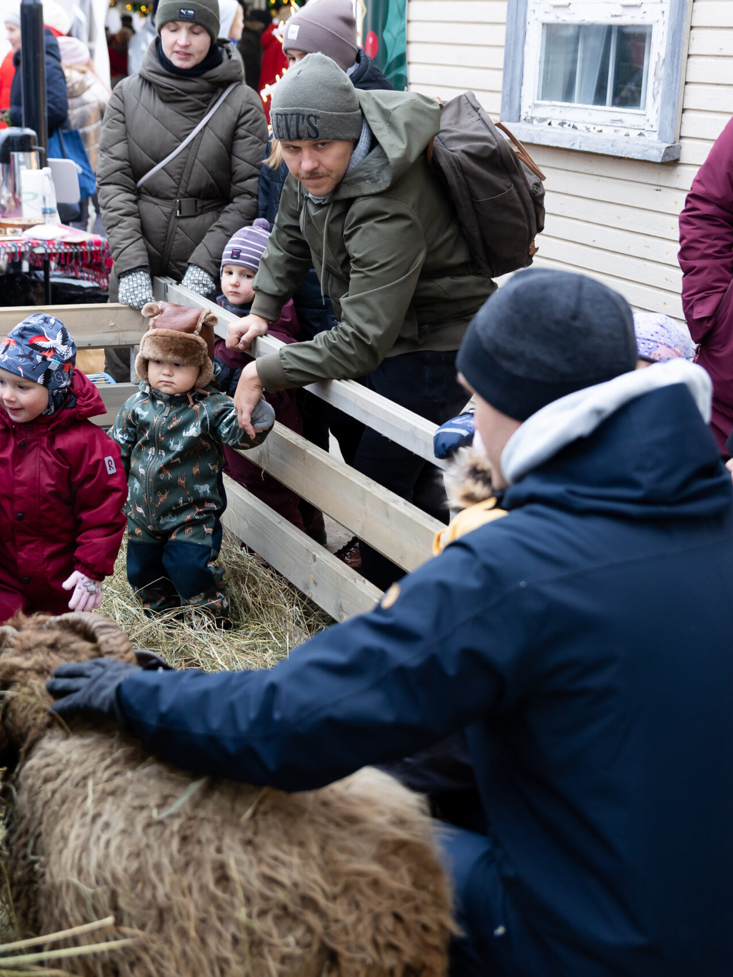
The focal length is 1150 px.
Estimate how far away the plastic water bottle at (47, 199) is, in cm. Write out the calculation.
Edges: (40, 168), (48, 224)
Actual span ≈ 34.0 cm
Apparent span = √((48 − 40)² + (224 − 168)²) = 57 px
Distance = focal length × actual span / apparent span = 1150 × 34.0 / 57 = 686.0 cm
